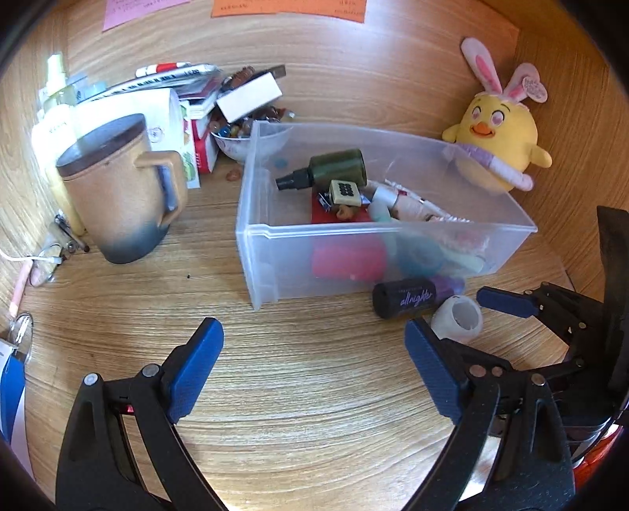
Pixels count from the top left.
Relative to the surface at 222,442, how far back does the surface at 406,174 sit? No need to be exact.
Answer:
It's 0.18 meters deeper.
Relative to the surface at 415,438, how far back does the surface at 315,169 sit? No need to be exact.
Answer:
It's 0.11 meters deeper.
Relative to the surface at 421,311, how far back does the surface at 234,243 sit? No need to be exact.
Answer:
It's 0.03 meters deeper.
